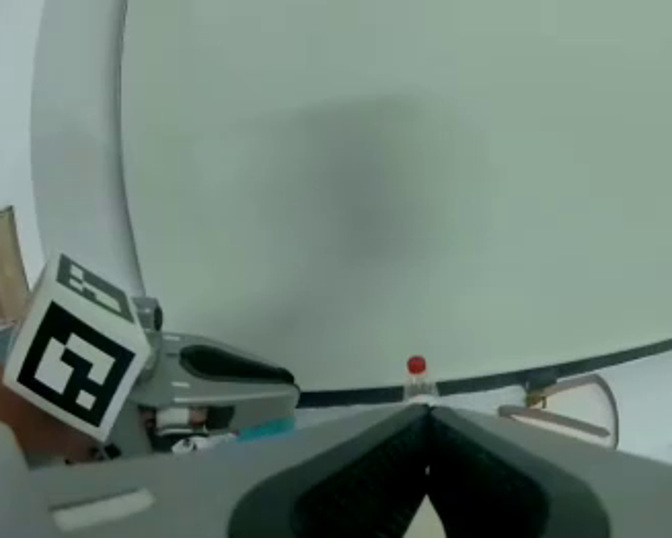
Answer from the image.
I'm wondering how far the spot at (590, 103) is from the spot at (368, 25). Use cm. The real-world distance between the spot at (368, 25) and the spot at (590, 103) is approximately 44.8cm.
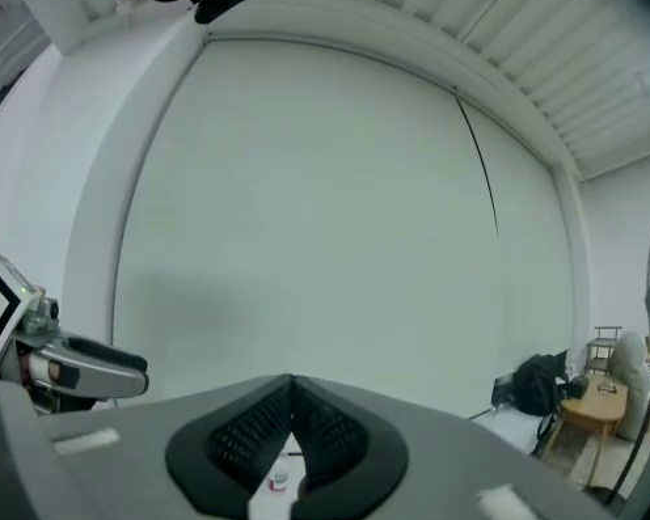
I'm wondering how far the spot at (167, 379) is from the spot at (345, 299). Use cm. The real-world distance between the spot at (345, 299) and the spot at (167, 379) is approximately 67.1cm.
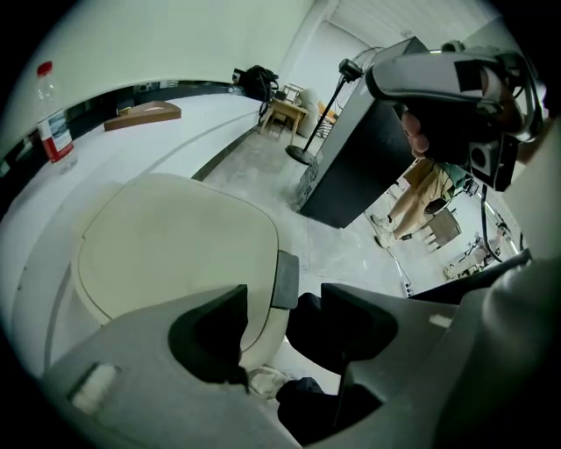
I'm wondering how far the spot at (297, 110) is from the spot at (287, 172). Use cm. The real-world distance between the spot at (287, 172) and the spot at (297, 110) is approximately 85.5cm.
